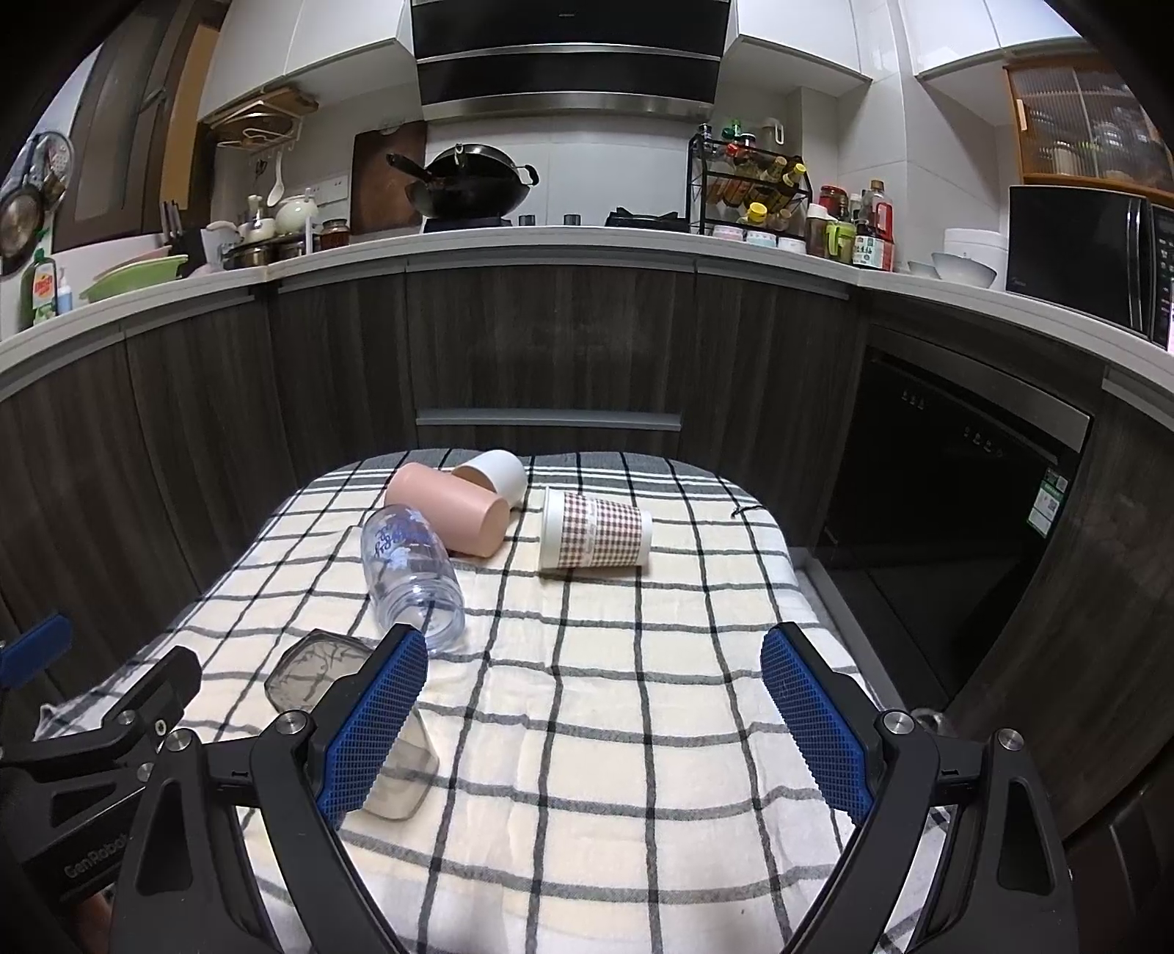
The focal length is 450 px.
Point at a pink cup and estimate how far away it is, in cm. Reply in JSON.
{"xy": [470, 518], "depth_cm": 37.5}
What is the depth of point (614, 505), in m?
0.39
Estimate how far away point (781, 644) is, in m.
0.10
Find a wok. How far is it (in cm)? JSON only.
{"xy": [467, 180], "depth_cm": 81.2}
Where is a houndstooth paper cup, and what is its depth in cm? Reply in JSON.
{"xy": [585, 531], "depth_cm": 36.4}
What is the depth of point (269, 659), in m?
0.27
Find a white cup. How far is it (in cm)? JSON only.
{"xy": [499, 472], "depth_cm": 43.4}
